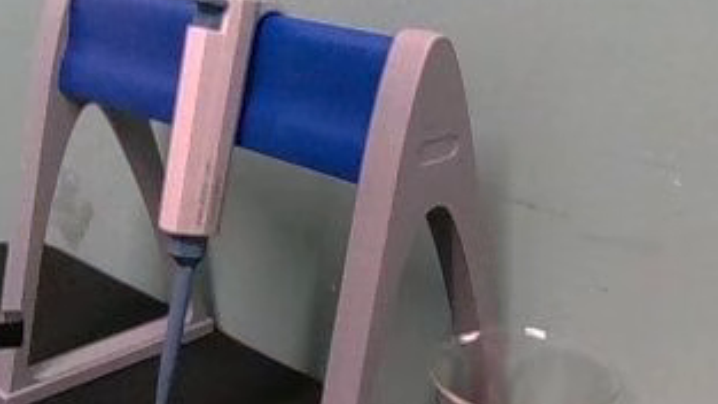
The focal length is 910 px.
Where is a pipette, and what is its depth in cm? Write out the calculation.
Pixel: (219, 37)
Endpoints: (166, 181), (222, 193)
Apparent size = sqrt((222 - 166)**2 + (193 - 181)**2) = 57 px
Physical size ~ 2.7 cm
Distance from the camera = focal length * physical size / apparent size = 910 * 2.7 / 57 = 43.1 cm
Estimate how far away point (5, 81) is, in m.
0.813
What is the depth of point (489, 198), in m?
0.506
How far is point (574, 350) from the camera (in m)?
0.466
